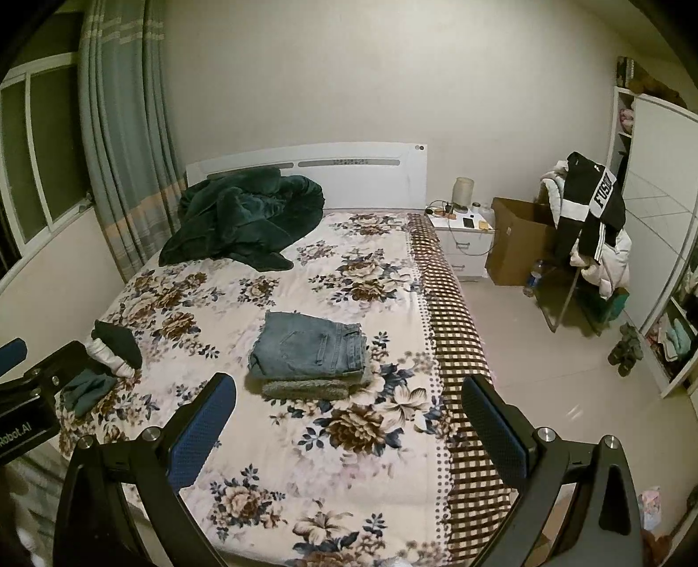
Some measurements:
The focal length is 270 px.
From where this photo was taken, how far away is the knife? The camera can't see the knife from here.
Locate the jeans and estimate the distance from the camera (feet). column 312, row 348, 2.5 ft
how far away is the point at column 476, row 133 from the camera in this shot 5.2 ft.
